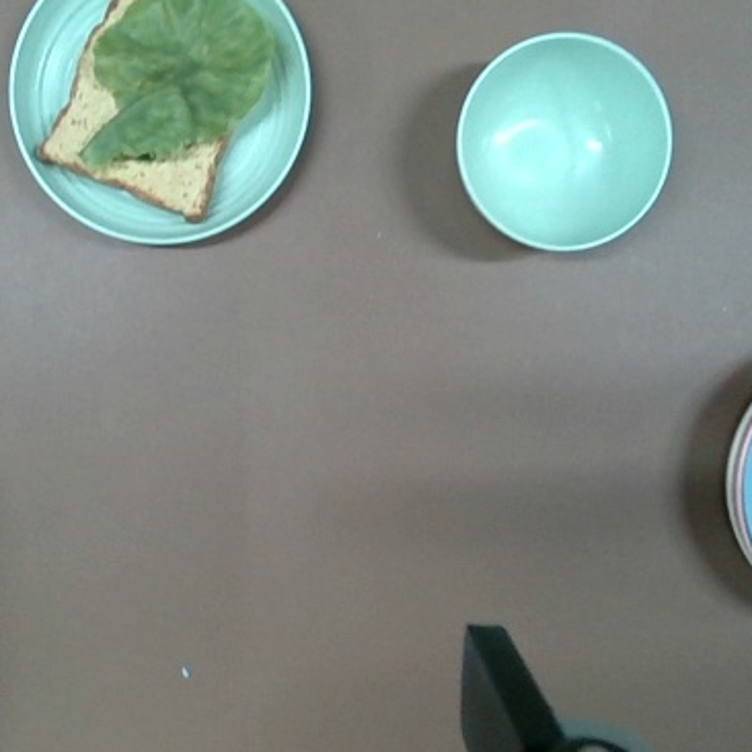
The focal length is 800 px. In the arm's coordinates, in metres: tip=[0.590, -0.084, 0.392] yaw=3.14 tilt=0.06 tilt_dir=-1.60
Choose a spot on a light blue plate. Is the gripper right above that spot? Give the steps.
Light blue plate: pixel (261, 153)
Spot straight below the gripper: (265, 442)
Offset right in the image ~ 0.003 m
Offset up in the image ~ 0.197 m
Image right, in the arm's axes = (cos(yaw), sin(yaw)) = (cos(3.14), sin(3.14)) = (-1.000, 0.002)
Image up, in the arm's axes = (-sin(yaw), cos(yaw)) = (-0.002, -1.000)
Move = offset right * image right + offset up * image up = 0.003 * (-1.000, 0.002) + 0.197 * (-0.002, -1.000) = (-0.003, -0.197) m
New position = tip + move = (0.590, -0.084) + (-0.003, -0.197) = (0.587, -0.281) m
Distance to move = sqrt((-0.003)**2 + (-0.197)**2) = 0.197 m
Lined up (within 0.02 m)? 0.197 >= 0.02, so no
